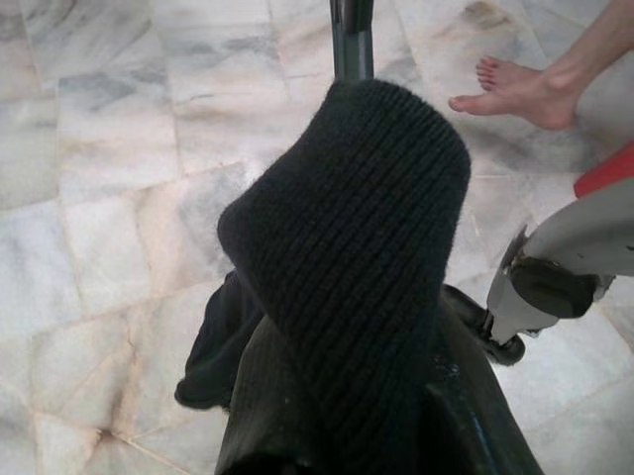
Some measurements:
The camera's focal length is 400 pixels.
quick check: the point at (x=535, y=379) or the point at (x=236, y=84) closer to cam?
the point at (x=535, y=379)

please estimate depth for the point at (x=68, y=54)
98.9 cm

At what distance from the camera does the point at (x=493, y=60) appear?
93.4 cm

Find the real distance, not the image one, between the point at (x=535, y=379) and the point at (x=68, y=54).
127.2 cm

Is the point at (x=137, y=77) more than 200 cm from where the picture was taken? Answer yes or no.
no

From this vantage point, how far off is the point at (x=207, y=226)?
84.5 cm

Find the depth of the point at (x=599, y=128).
90.6 cm

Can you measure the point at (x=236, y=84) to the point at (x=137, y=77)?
24.5 cm

